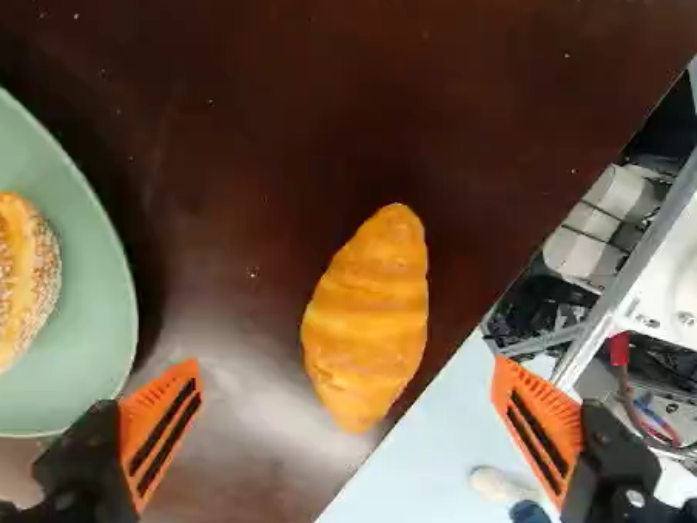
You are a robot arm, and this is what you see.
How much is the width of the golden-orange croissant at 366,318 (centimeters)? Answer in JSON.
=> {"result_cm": 6.3}
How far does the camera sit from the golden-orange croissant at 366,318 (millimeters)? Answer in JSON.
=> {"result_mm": 181}
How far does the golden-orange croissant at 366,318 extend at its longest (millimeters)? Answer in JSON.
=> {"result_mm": 113}
